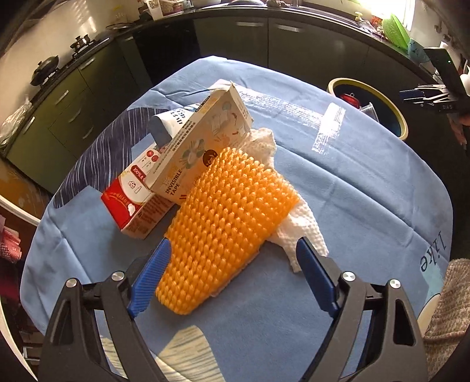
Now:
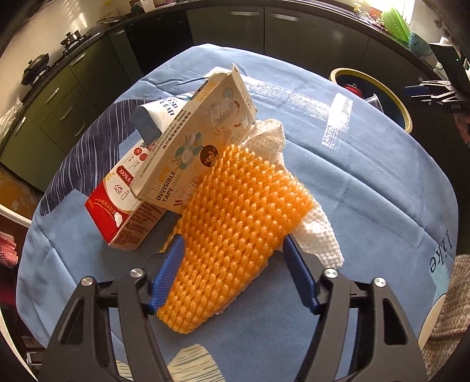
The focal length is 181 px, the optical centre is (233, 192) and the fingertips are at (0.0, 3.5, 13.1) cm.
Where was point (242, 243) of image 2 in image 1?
[234, 232]
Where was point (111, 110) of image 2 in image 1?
[124, 116]
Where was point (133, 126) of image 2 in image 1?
[145, 131]
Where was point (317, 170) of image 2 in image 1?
[305, 173]
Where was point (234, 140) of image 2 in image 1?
[232, 145]
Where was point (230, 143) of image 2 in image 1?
[227, 147]
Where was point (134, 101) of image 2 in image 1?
[146, 109]
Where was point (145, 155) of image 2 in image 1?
[157, 157]
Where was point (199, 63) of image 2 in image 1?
[204, 75]
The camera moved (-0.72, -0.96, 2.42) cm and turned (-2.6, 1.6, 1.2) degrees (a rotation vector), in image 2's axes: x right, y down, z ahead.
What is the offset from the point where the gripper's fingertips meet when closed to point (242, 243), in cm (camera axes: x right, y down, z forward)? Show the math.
In image 1: (234, 232)
Lens distortion: too large to triangulate
Depth by eye ≈ 10.7 cm
Right of the camera = (x − centre x) × depth / focal length = (242 − 233) × 10.7 / 181 = 0.5 cm
Down from the camera = (y − centre y) × depth / focal length = (243 − 192) × 10.7 / 181 = 3.0 cm
Offset = (right, down, depth) − fingertips = (0.5, 3.0, 10.7) − (0.0, 3.5, 13.1) = (0.5, -0.5, -2.4) cm
Between the fingers? yes
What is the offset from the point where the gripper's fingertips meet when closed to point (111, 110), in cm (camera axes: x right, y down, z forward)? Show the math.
In image 1: (124, 116)
Lens distortion: too large to triangulate
Depth by eye ≈ 18.5 cm
Right of the camera ≈ -16.5 cm
Down from the camera ≈ -11.1 cm
Offset = (right, down, depth) − fingertips = (-16.5, -11.1, 18.5) − (0.0, 3.5, 13.1) = (-16.5, -14.6, 5.4) cm
Between the fingers? no
